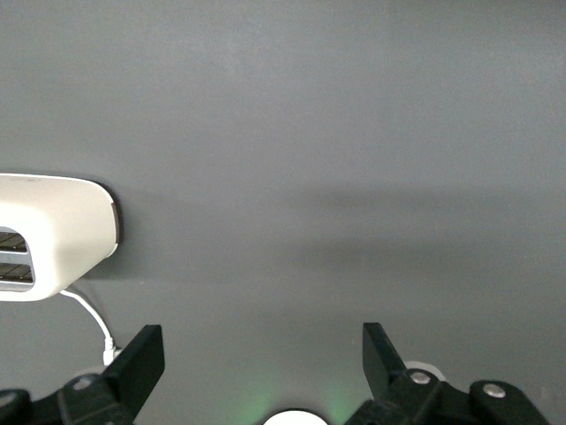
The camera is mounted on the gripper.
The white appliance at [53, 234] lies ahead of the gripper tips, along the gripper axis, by 0.242 m.
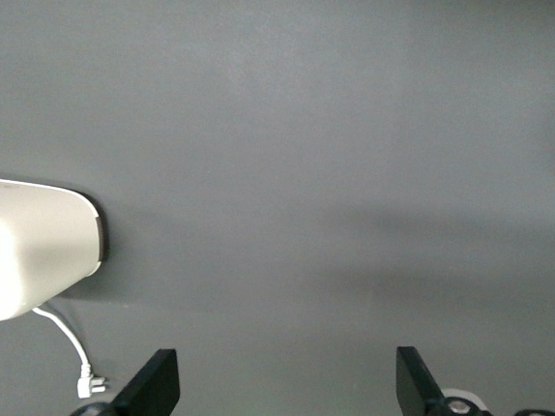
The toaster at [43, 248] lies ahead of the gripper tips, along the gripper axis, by 0.269 m.
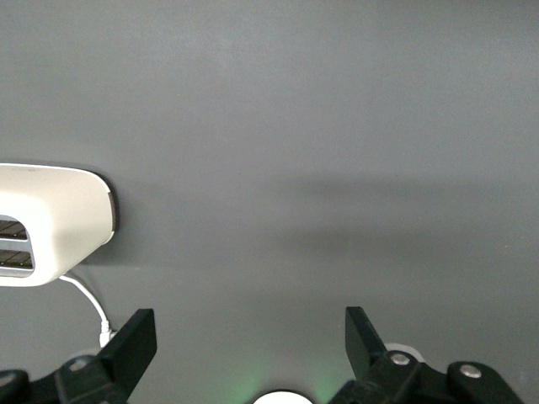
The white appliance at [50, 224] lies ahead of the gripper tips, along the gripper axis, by 0.236 m.
